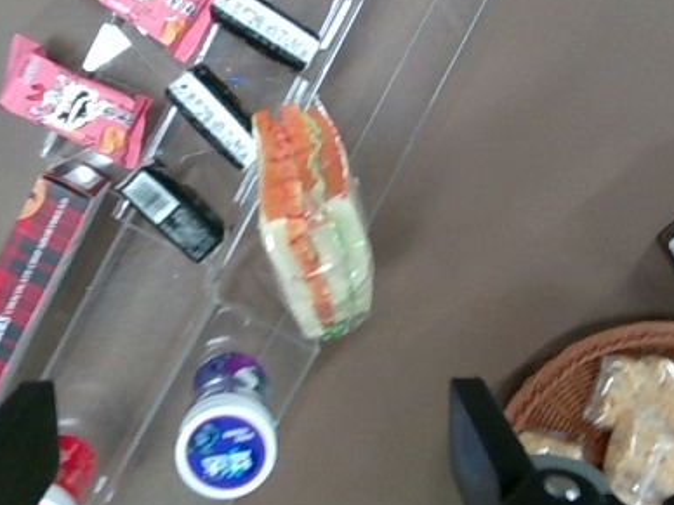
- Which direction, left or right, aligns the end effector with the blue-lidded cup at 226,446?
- Left, judging by the image.
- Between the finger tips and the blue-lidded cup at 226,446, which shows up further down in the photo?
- In the photo, the blue-lidded cup at 226,446 appears further down.
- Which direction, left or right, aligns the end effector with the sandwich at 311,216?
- Right, judging by the image.
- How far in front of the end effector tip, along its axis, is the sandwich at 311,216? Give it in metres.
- Around 0.181 metres forward.
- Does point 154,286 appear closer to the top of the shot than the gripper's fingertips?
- Yes.
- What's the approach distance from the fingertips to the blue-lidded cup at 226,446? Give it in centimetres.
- Estimated 19.7 centimetres.
